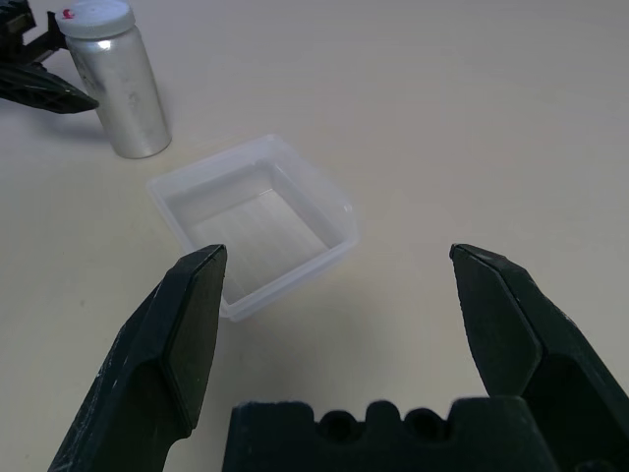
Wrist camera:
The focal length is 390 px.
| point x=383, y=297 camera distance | 248 mm |
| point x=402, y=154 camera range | 343 mm |
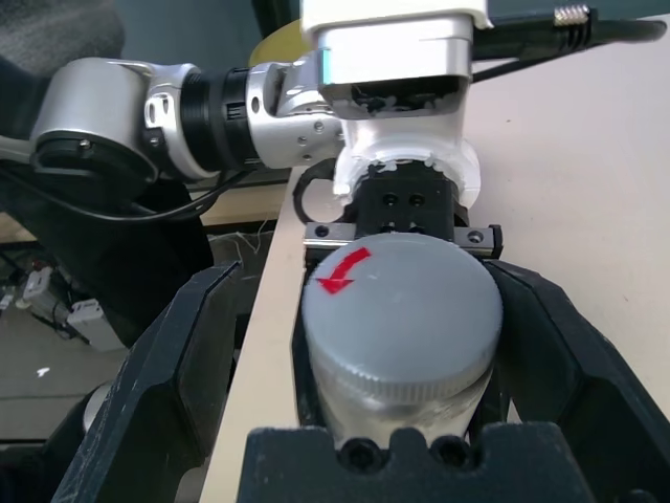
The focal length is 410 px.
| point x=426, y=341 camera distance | 93 mm |
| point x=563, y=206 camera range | 345 mm |
